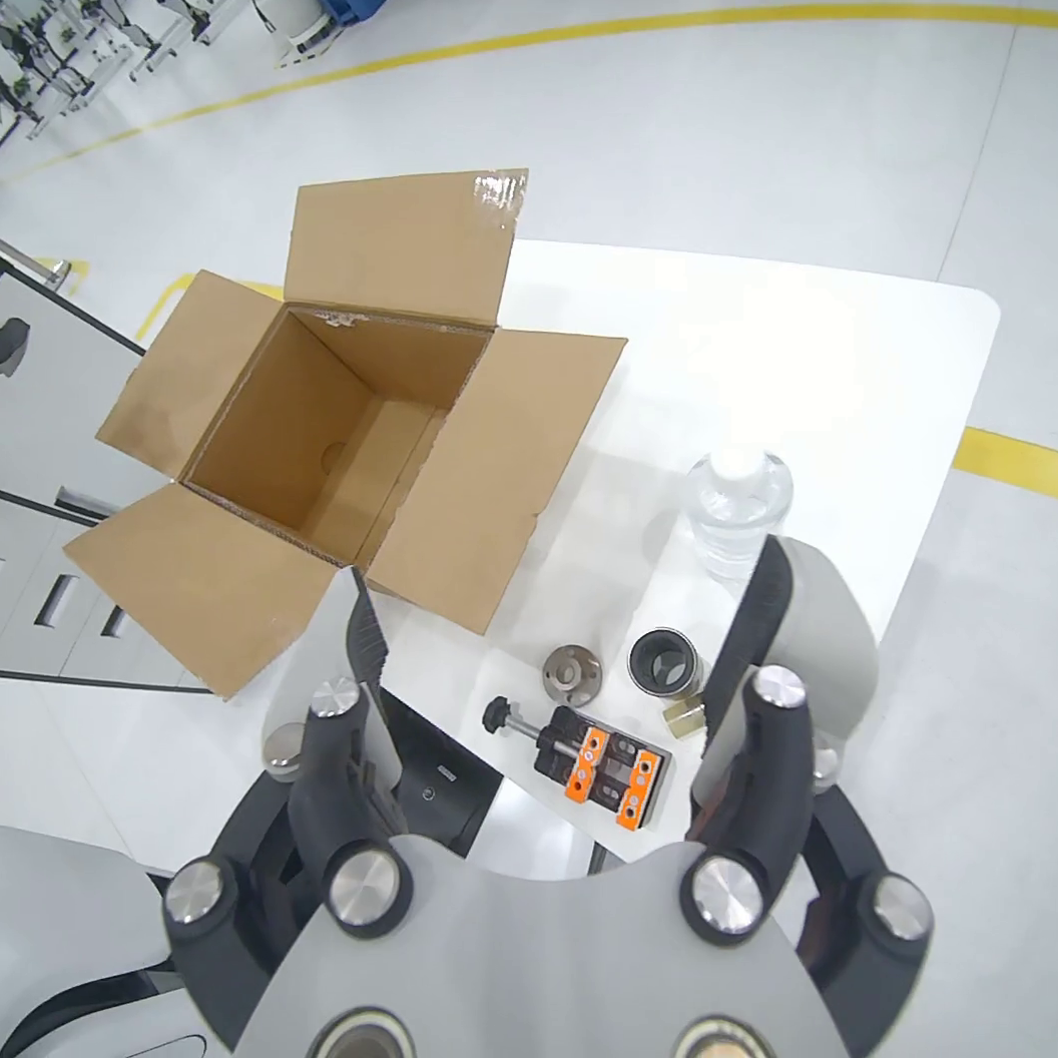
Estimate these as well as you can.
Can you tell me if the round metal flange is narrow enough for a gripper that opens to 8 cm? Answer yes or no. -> Yes.
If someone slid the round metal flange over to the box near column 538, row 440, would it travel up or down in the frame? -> Up.
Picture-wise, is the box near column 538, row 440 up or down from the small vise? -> Up.
